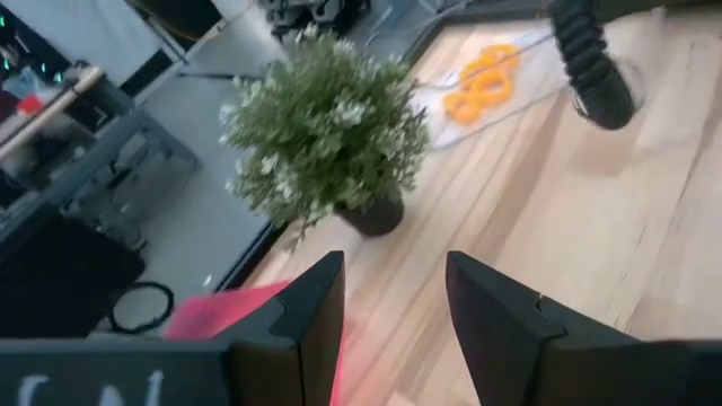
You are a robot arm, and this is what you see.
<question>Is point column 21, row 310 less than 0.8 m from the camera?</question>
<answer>Nope.</answer>
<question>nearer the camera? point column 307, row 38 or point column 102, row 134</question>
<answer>Point column 307, row 38.</answer>
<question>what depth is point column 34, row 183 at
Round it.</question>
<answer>Around 2.5 m.</answer>
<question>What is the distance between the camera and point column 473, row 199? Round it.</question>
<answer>Around 0.4 m.</answer>
